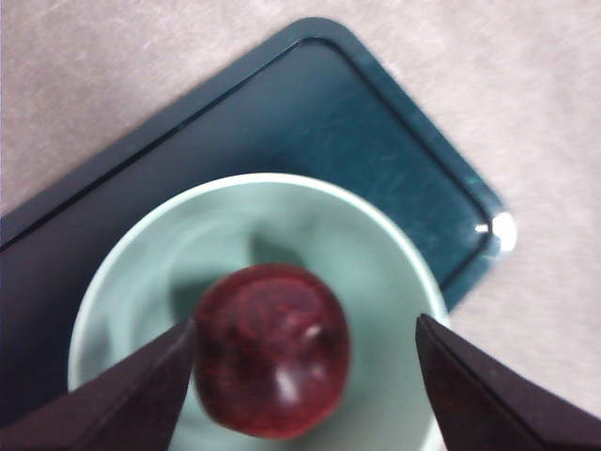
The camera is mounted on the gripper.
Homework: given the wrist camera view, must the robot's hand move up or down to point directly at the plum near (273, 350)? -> down
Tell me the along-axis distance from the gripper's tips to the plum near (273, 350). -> 11 mm
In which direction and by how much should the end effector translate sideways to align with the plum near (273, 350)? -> 12 mm left
